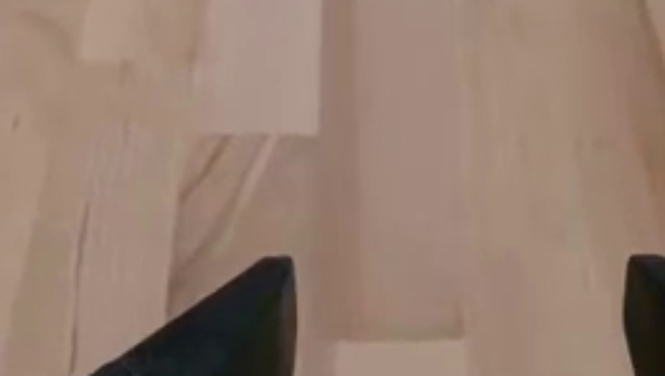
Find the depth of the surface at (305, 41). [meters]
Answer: 0.322 meters
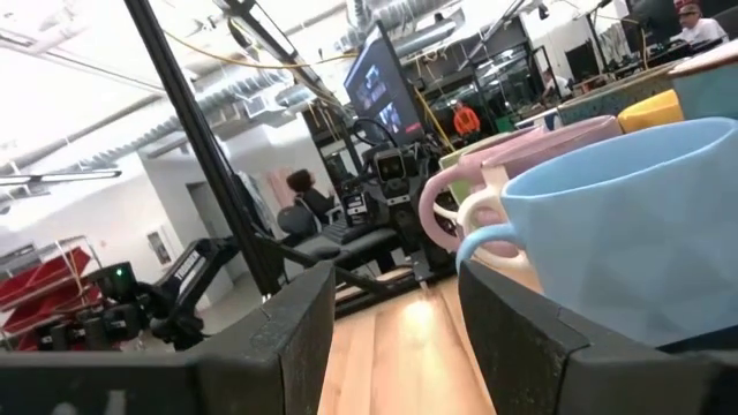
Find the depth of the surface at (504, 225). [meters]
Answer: 0.173 meters
